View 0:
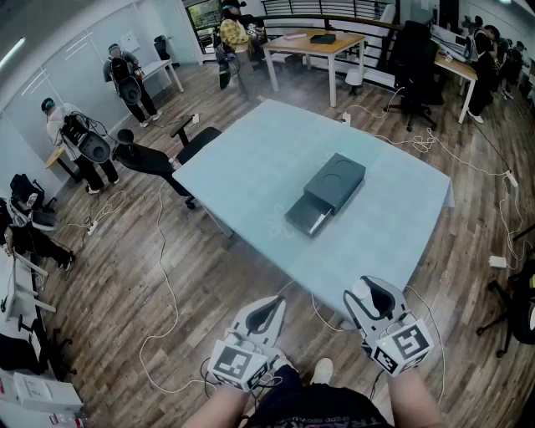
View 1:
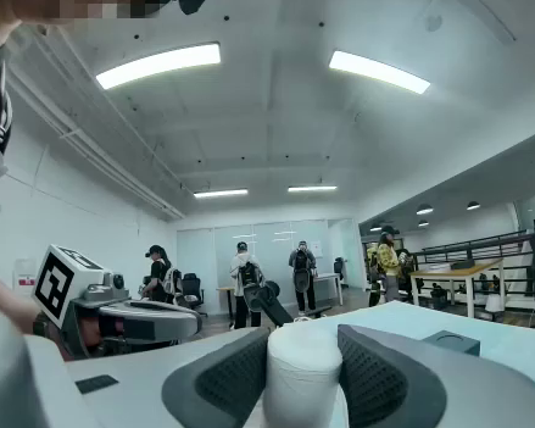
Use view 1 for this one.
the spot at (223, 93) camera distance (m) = 2.9
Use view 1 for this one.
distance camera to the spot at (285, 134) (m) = 3.9
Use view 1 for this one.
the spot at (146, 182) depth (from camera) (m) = 4.0
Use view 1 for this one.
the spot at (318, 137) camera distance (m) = 3.9
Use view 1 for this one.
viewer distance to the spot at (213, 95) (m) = 2.9
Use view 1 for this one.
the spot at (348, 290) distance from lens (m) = 4.9
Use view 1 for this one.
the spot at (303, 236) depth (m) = 5.3
